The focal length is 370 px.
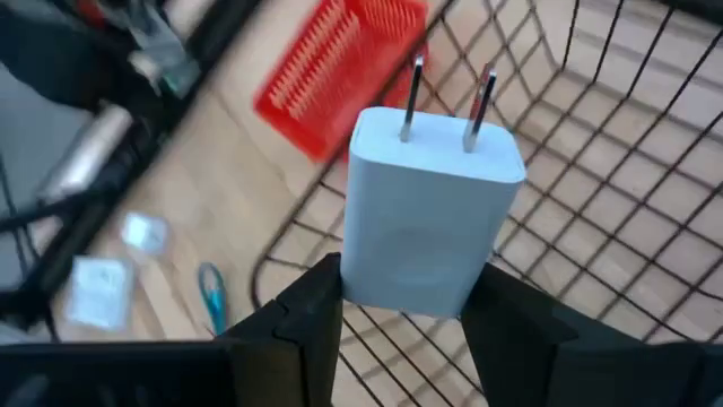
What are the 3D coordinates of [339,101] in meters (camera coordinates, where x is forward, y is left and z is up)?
(0.370, 0.024, 0.106)

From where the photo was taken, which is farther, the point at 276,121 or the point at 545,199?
the point at 276,121

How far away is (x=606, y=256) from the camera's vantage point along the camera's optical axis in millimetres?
242

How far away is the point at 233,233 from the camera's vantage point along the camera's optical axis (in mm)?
406

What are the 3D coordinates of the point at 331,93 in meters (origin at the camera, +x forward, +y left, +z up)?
(0.376, 0.032, 0.116)

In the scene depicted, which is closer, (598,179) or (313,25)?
(598,179)

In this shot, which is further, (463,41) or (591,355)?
(463,41)

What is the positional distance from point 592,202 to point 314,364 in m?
0.251

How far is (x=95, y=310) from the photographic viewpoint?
1.548 ft

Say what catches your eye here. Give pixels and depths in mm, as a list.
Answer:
- white plug-in charger block [432,221]: 71 mm

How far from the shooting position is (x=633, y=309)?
0.230 metres

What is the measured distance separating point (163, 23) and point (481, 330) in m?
0.558

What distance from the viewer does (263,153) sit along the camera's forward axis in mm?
407

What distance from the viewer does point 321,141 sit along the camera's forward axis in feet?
1.172

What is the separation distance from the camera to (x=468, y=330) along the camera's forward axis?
9.5cm

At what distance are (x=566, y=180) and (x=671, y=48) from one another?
11.0 centimetres

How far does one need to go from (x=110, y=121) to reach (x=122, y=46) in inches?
7.21

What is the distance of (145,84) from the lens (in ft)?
1.478
